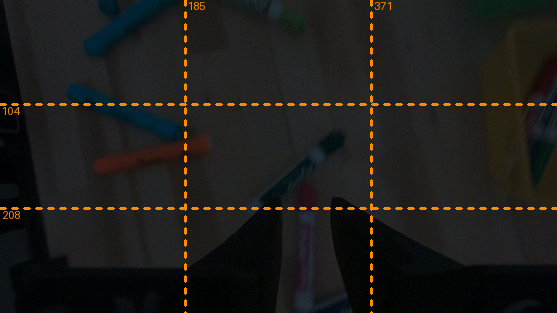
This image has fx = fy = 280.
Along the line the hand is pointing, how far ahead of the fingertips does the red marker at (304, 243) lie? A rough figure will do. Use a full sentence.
The forward distance from the fingertips along the approach axis to the red marker at (304, 243) is 0.13m.
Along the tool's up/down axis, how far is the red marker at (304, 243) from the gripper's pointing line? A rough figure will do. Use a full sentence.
In the gripper's frame, the red marker at (304, 243)'s up/down displacement from the approach line is 0.12m down.
